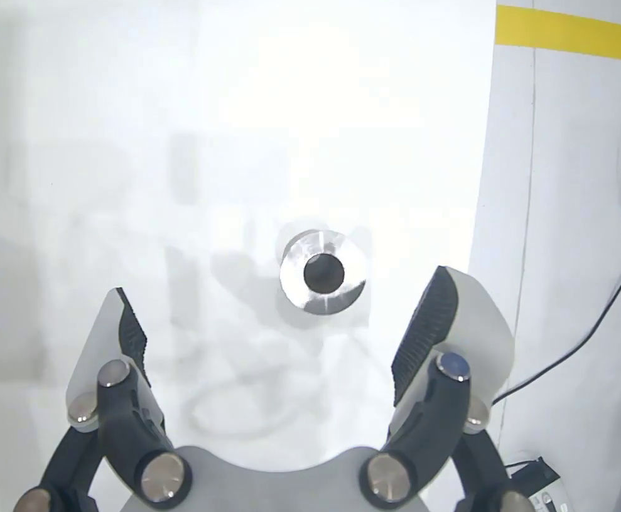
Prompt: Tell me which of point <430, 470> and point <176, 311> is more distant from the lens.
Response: point <176, 311>

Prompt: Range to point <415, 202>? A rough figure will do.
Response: ~0.19 m

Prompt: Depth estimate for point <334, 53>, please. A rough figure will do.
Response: ~0.17 m

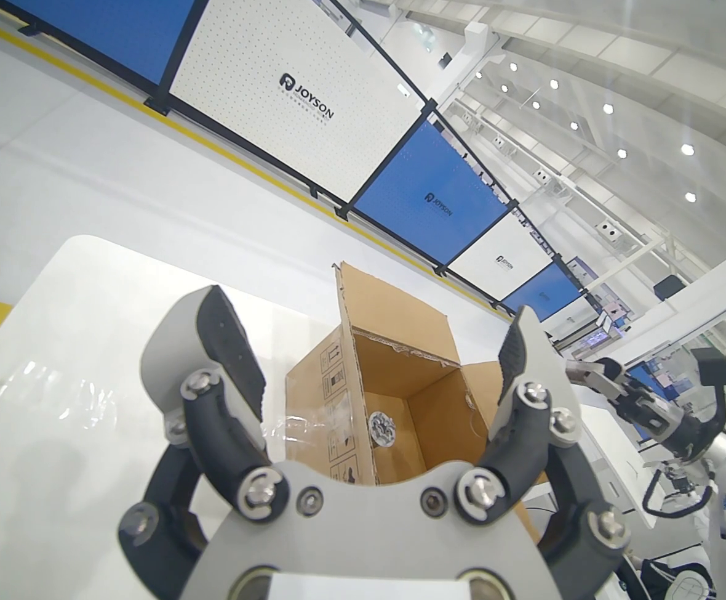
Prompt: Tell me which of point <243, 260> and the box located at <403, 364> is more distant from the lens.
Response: point <243, 260>

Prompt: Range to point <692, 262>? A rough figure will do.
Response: ~4.62 m

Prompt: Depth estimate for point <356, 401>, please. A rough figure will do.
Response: ~0.34 m

